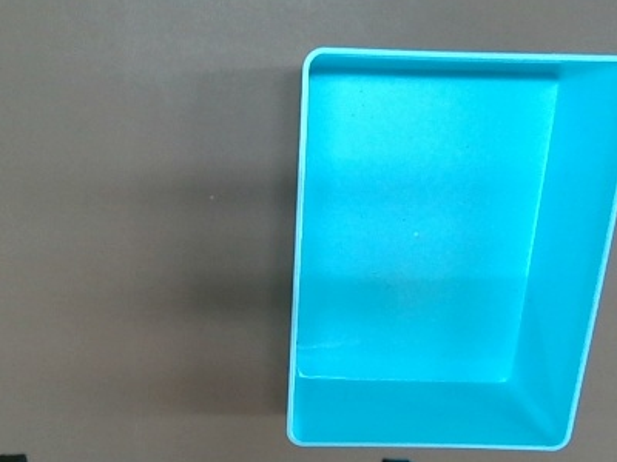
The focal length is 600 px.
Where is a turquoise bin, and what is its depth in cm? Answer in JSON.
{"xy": [460, 176], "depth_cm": 53.9}
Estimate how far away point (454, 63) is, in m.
0.465
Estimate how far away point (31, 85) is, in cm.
51.9
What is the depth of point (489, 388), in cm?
59.1
